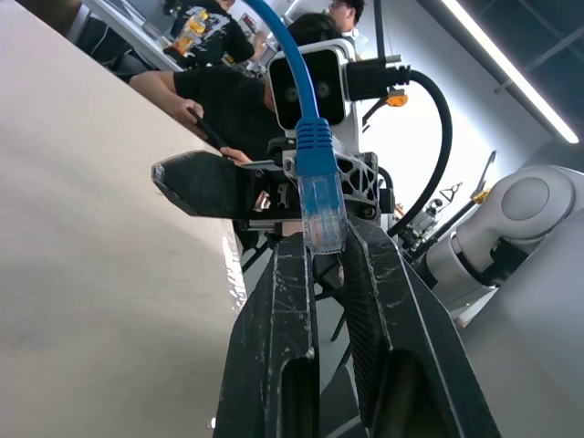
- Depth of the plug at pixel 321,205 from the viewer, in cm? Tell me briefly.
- The range from the camera to the plug at pixel 321,205 is 9.6 cm.
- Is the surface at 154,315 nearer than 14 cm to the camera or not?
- no
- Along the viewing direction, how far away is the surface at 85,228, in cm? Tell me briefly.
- The camera is separated from the surface at 85,228 by 26.4 cm.
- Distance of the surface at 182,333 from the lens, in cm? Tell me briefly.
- The distance between the lens and the surface at 182,333 is 25.5 cm.
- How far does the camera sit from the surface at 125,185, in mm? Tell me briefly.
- Measured from the camera, the surface at 125,185 is 348 mm away.
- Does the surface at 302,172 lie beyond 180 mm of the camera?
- no
